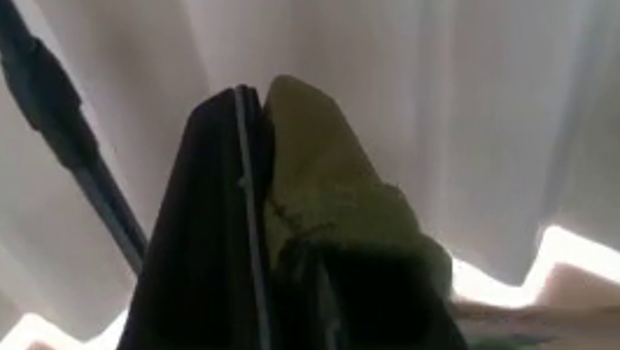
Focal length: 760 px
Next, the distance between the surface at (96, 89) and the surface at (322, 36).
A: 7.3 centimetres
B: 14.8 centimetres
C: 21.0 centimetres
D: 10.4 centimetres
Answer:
C: 21.0 centimetres
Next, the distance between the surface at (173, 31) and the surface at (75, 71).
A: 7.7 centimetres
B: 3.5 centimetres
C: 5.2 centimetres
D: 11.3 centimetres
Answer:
D: 11.3 centimetres
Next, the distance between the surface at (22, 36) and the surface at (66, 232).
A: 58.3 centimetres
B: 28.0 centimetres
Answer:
A: 58.3 centimetres
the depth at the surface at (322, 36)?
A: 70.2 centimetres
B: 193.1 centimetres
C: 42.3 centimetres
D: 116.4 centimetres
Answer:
A: 70.2 centimetres
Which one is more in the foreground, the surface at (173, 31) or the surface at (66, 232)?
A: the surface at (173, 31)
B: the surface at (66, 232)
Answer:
A: the surface at (173, 31)
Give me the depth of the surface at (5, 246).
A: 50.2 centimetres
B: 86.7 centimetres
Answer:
B: 86.7 centimetres
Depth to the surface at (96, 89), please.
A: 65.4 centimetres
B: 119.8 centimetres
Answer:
A: 65.4 centimetres
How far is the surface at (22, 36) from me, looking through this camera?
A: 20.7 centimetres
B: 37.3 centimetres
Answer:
B: 37.3 centimetres
